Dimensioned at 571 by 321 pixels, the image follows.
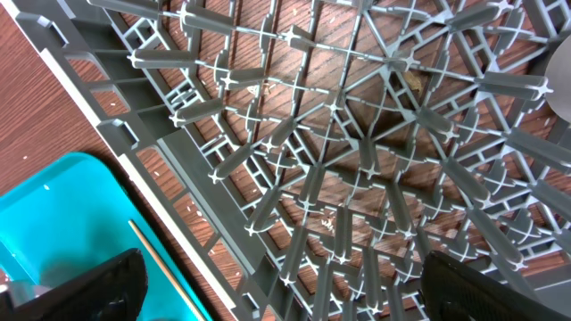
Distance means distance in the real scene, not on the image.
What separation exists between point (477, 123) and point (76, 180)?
1.528 feet

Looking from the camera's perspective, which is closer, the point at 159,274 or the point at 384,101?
the point at 384,101

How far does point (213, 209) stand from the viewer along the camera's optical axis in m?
0.284

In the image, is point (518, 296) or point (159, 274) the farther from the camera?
point (159, 274)

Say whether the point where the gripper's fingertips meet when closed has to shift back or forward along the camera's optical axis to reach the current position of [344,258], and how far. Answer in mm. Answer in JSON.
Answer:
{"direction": "forward", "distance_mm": 130}

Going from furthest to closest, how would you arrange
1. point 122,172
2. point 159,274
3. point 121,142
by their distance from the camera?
1. point 159,274
2. point 122,172
3. point 121,142

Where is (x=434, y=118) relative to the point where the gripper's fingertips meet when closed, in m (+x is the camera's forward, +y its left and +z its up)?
(0.123, -0.114, 0.066)

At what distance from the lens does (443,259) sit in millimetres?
84

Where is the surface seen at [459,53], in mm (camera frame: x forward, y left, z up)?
(234, -144, 87)

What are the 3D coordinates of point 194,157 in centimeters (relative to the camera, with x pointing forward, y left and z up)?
(29.7, 9.0, 0.2)

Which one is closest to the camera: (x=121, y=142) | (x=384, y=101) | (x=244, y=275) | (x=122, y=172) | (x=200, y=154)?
(x=121, y=142)

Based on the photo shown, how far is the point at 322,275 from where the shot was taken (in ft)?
0.997

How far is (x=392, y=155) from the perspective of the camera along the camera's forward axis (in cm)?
27.2

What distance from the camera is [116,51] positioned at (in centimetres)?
26.9

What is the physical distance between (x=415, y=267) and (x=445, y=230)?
0.157 ft

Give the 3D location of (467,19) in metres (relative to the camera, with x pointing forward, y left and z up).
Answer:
(0.190, -0.122, 0.093)

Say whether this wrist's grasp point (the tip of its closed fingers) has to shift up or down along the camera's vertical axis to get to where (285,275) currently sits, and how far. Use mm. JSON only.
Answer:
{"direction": "down", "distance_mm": 62}

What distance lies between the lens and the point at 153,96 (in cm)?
29.6

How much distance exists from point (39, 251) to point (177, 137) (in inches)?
13.87

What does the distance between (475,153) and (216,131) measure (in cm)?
24.7

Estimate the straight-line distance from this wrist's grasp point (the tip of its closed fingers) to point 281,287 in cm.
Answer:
25.5

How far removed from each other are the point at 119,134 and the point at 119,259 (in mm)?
182

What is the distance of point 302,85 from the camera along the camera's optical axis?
0.273 meters

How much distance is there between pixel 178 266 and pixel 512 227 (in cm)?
37.9

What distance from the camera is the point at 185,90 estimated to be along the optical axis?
0.297m

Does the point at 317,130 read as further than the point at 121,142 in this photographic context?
Yes

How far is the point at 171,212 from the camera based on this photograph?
0.240 m
